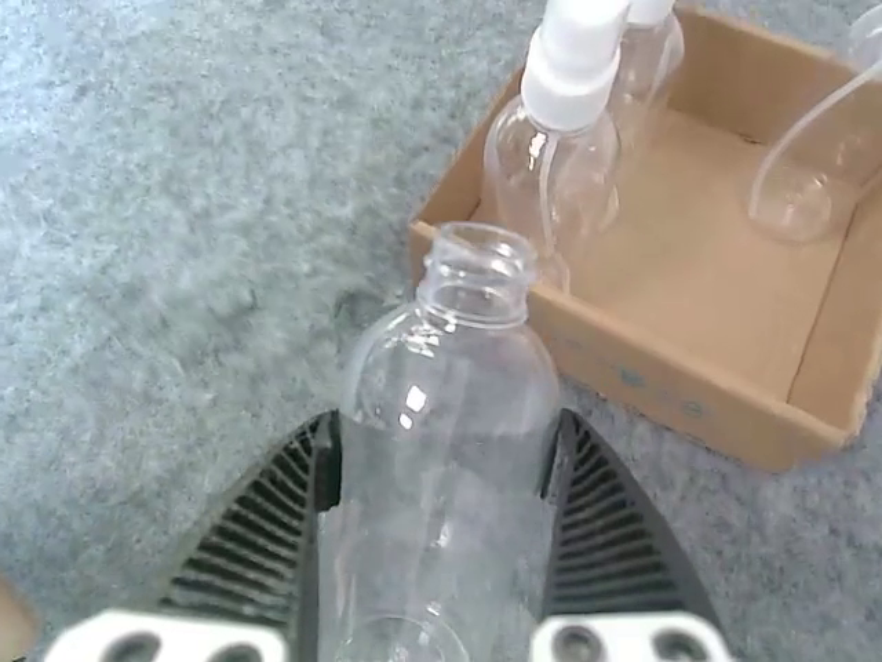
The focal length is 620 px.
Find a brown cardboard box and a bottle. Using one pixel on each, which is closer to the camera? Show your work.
Brown cardboard box: at (17, 621), depth ≈ 21.6 cm
Bottle: at (553, 137), depth ≈ 17.2 cm
Depths: 17.2 < 21.6
Answer: bottle
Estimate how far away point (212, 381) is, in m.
0.251
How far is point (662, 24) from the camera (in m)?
0.194
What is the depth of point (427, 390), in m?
0.128
